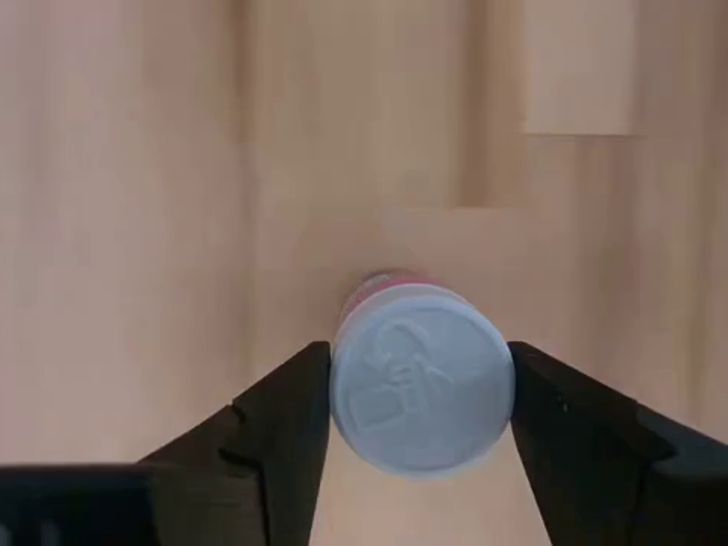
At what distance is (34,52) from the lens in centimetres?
15.7

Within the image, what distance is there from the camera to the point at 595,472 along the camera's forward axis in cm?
6.9

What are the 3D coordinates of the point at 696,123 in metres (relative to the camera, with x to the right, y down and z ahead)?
(0.119, -0.053, 0.172)

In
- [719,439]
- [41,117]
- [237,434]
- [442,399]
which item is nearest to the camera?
[237,434]

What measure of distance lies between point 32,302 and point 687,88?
23.5 cm

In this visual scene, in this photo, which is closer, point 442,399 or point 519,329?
point 442,399

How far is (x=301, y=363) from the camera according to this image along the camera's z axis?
0.305ft

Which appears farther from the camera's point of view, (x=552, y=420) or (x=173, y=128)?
(x=173, y=128)

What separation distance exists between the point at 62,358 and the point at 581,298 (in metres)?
0.179

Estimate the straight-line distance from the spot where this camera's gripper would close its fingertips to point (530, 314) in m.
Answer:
0.079

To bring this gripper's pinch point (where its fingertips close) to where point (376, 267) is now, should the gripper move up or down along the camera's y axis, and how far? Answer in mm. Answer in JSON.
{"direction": "up", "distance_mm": 21}

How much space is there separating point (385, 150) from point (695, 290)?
0.407ft

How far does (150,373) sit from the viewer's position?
167mm

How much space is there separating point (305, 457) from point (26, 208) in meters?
0.137

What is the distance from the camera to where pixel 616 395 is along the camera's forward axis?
7.7 cm

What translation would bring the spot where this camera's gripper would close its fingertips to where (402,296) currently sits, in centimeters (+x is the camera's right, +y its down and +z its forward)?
(-0.6, -1.5, -1.7)

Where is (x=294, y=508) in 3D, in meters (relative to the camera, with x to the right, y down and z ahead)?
(-0.010, 0.036, 0.075)

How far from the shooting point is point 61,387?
0.165 meters

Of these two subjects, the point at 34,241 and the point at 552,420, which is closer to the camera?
the point at 552,420

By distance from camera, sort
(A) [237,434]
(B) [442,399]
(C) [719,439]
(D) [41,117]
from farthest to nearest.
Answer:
(C) [719,439], (D) [41,117], (B) [442,399], (A) [237,434]

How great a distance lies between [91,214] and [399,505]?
5.70 inches

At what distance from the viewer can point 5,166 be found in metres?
0.159

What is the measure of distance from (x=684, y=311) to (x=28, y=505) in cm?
20.0

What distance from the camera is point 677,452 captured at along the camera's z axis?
59 millimetres

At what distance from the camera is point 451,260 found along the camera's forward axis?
6.69 inches

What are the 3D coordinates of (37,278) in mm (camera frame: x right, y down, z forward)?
(-106, 2, 162)

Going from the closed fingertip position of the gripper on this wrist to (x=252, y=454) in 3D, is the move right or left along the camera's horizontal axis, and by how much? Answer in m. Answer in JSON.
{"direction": "left", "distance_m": 0.027}
